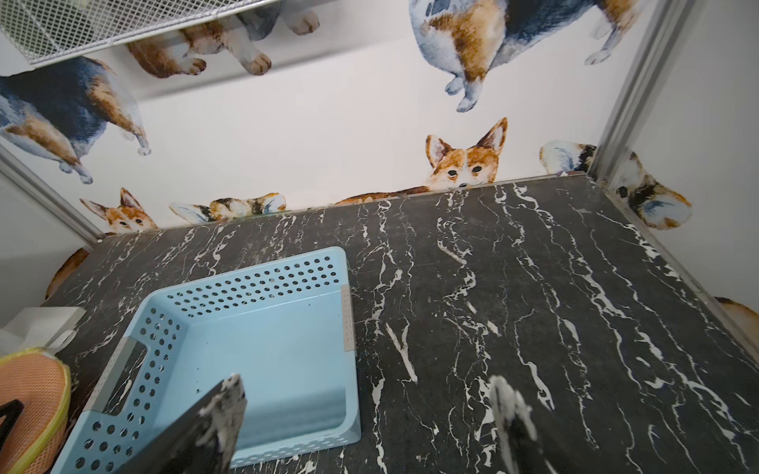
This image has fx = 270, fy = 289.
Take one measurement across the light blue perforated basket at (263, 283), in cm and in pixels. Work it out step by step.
Actual size ≈ 29.8 cm
Opposite edges: (91, 396), (354, 342)
Size in pixels = √((354 − 91)² + (396 − 342)²) = 268 px
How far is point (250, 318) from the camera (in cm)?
42.3
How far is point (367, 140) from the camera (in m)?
0.523
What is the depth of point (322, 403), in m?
0.321
